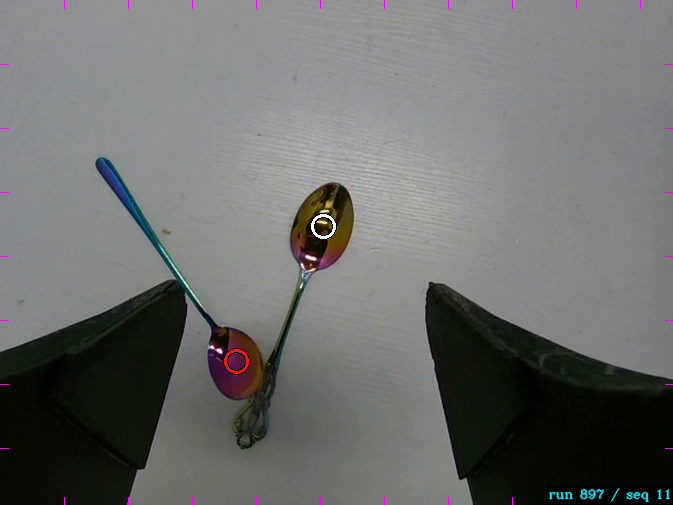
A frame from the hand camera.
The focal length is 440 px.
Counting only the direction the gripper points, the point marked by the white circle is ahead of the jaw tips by 12 centimetres.
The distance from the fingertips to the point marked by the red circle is 18 centimetres.
